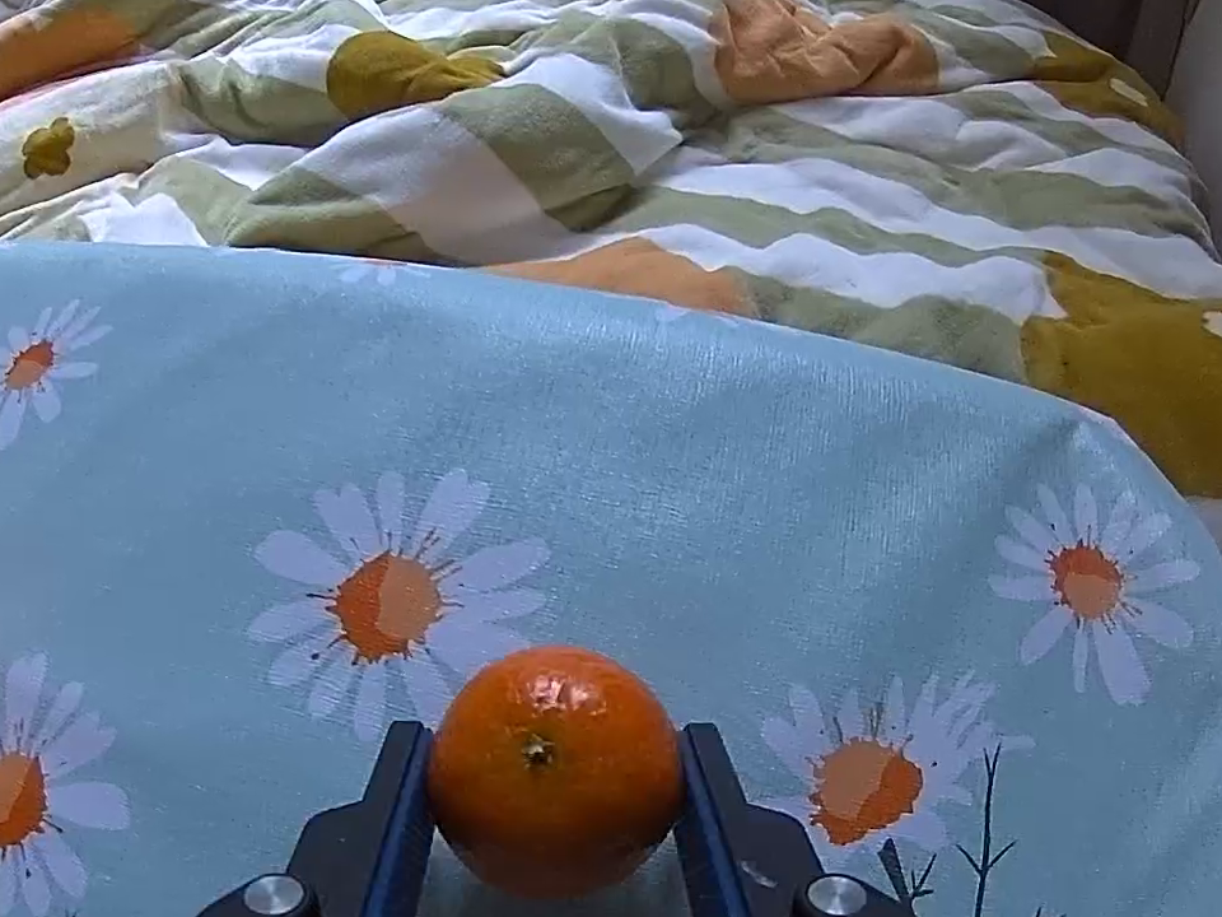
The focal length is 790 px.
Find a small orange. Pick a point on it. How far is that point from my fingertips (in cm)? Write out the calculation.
Where the fingertips would meet: at (550, 766), depth ≈ 12.9 cm
Small orange: at (555, 782), depth ≈ 9.7 cm
Forward = object depth - fingertip depth = 9.7 - 12.9 = -3.2 cm
Right of the fingertips ≈ 0.0 cm
Down from the fingertips ≈ -0.7 cm
Distance = √(forward² + right² + down²) = √((-3.2)² + 0.0² + (-0.7)²) = 3.3 cm
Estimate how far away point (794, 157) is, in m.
0.515
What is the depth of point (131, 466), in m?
0.174
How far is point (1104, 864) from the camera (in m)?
0.115
